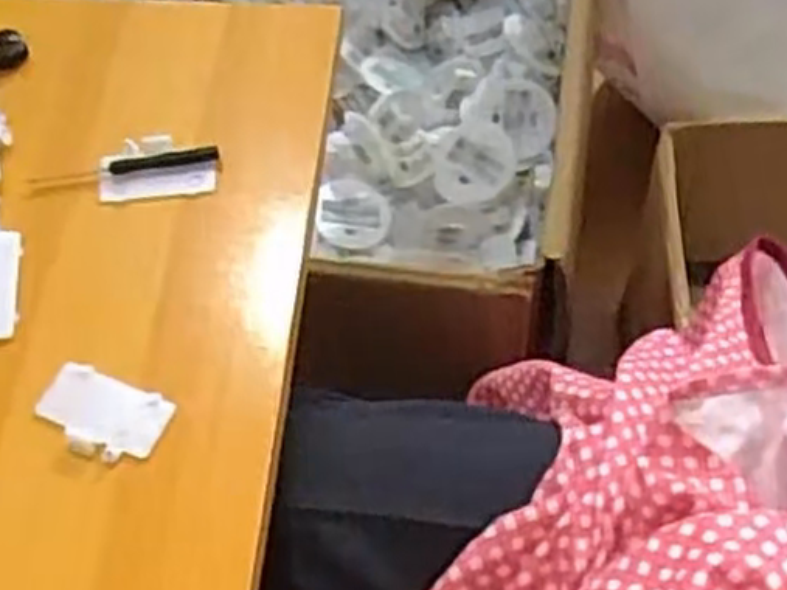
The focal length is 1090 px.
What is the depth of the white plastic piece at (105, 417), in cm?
40.3
